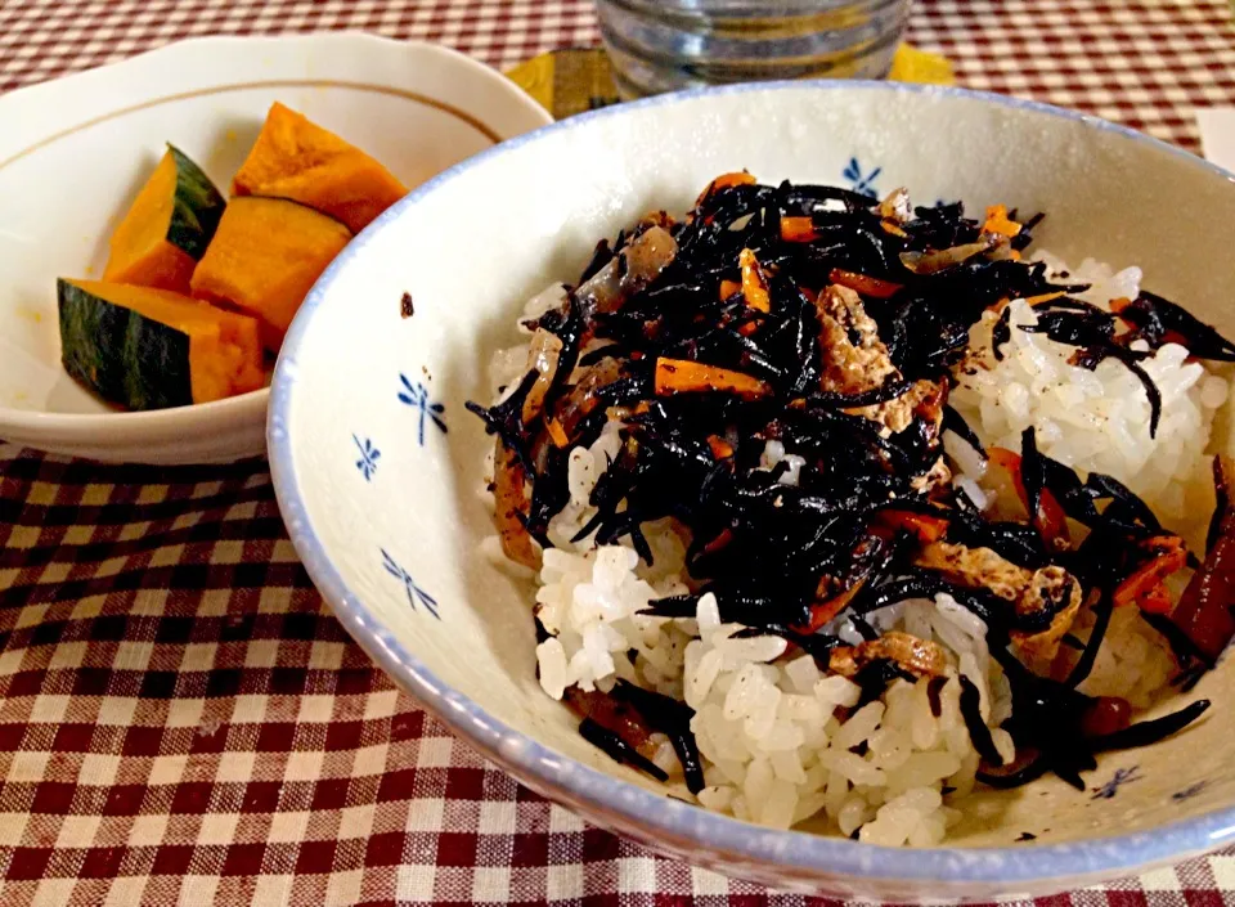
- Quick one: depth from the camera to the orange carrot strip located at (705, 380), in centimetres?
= 21.5
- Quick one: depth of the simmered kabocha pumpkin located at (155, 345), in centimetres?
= 25.9
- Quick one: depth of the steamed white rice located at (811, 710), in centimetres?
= 19.3
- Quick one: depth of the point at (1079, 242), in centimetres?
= 25.3
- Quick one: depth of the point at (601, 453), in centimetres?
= 21.9
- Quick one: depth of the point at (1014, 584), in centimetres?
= 19.9
